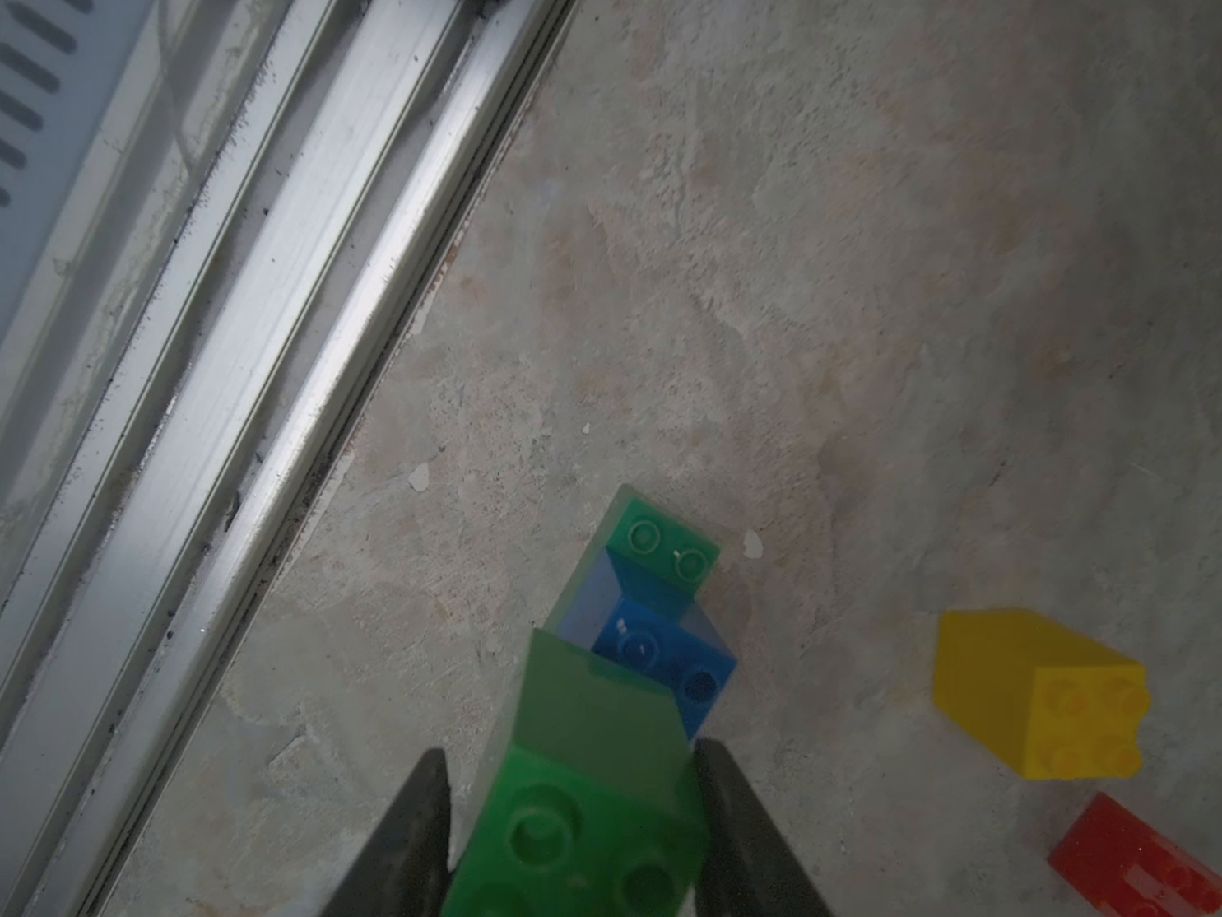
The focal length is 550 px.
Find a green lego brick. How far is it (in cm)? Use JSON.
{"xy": [588, 840], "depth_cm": 7.3}
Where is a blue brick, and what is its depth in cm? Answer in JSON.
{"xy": [632, 620], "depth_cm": 12.8}
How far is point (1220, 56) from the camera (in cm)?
17.0
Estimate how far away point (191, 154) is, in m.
0.160
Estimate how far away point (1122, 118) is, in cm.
17.1
